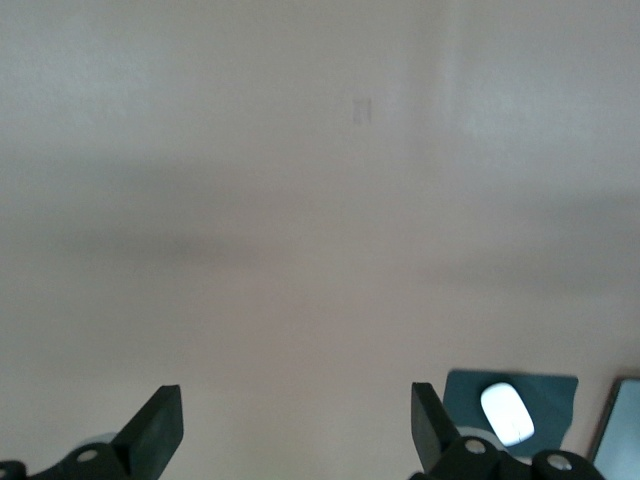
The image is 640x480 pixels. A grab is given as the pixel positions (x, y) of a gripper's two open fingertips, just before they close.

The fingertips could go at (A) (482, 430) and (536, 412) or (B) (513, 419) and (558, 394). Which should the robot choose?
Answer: A

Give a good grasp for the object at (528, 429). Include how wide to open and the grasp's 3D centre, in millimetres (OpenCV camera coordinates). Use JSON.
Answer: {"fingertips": [[481, 420], [526, 398]], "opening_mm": 77, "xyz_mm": [280, 256, 597]}

